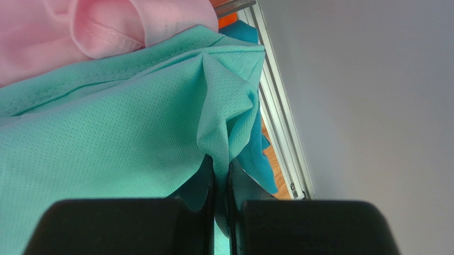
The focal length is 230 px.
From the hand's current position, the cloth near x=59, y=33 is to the left.
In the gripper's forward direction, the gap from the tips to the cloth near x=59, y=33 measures 0.04 metres.
